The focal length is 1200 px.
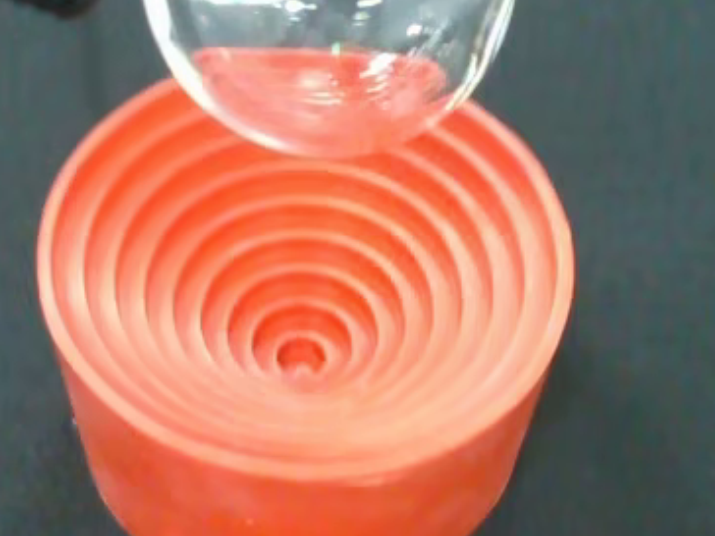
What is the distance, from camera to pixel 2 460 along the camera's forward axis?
9.47 inches

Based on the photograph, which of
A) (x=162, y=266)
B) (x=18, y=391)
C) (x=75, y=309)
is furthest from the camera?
(x=18, y=391)

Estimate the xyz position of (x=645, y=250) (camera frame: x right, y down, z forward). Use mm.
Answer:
(67, -4, 283)

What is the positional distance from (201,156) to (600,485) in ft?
0.34

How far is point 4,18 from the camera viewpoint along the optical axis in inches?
12.39

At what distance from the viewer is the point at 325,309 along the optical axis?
0.25 metres

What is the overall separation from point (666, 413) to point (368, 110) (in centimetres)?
11.1

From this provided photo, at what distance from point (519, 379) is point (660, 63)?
0.487 ft

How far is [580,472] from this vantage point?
24.8 cm

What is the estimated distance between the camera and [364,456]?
193mm

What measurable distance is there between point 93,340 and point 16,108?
4.45 inches

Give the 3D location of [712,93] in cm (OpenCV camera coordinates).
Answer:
(9.2, -4.6, 31.6)

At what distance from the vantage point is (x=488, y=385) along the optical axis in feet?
0.67

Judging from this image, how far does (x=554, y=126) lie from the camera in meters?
0.30

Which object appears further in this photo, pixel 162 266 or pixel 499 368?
pixel 162 266

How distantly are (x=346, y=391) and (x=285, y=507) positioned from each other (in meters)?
0.04

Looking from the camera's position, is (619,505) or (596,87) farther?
(596,87)

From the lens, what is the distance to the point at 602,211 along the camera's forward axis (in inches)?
11.39

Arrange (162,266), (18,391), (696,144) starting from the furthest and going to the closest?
(696,144), (18,391), (162,266)

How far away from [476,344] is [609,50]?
136mm

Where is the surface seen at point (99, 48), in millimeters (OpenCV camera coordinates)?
(-67, -57, 311)

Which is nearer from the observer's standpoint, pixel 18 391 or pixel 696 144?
pixel 18 391

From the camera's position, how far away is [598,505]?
244 millimetres
